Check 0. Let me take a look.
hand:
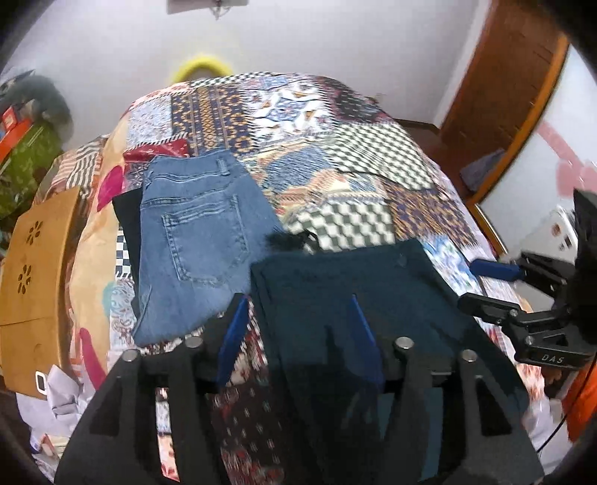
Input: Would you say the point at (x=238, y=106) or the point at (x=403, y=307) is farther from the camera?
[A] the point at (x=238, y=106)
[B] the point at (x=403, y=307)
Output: [A] the point at (x=238, y=106)
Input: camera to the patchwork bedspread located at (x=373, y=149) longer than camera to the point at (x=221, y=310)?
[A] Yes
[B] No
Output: [A] Yes
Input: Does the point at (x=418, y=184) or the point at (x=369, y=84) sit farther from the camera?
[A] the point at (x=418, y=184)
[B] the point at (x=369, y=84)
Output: [B] the point at (x=369, y=84)
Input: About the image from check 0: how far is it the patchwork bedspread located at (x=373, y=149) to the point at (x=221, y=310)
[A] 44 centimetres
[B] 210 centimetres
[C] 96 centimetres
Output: [A] 44 centimetres
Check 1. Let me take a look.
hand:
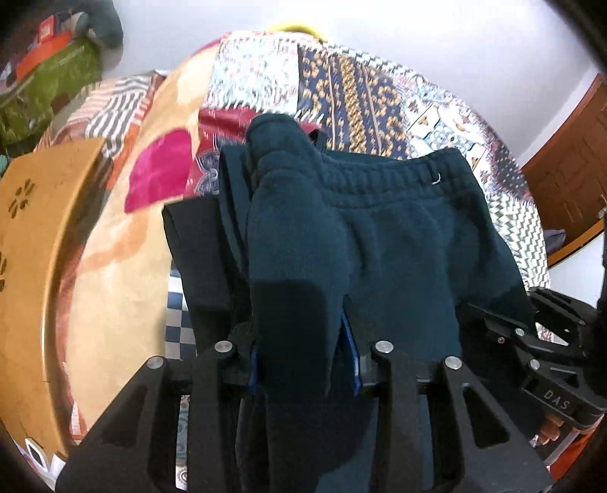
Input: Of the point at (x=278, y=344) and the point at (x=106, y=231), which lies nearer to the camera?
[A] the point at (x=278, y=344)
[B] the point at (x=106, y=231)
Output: [A] the point at (x=278, y=344)
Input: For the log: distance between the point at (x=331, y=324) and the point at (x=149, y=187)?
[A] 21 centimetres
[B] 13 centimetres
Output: [A] 21 centimetres
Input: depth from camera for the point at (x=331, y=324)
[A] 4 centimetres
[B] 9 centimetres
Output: [B] 9 centimetres
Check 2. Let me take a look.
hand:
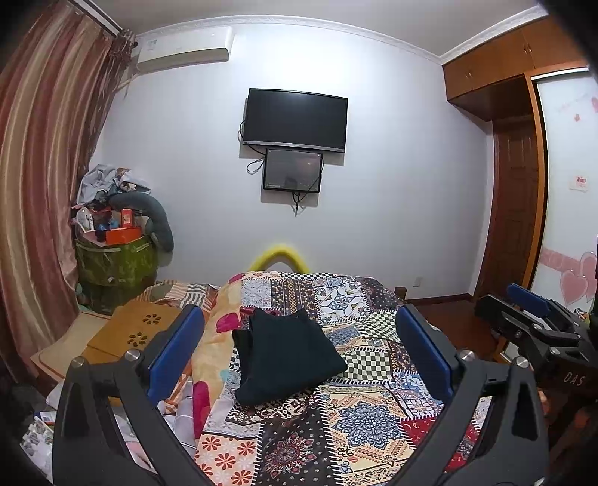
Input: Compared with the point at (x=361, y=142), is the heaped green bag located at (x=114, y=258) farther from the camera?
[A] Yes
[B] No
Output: [B] No
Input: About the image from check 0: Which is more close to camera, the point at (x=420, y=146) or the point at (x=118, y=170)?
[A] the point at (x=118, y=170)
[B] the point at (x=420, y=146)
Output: [A] the point at (x=118, y=170)
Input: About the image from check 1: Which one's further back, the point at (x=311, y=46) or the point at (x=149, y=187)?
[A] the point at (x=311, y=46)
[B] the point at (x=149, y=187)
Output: [A] the point at (x=311, y=46)
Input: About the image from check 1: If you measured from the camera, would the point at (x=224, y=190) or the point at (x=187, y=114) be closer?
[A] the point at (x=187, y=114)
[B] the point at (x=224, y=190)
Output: [B] the point at (x=224, y=190)
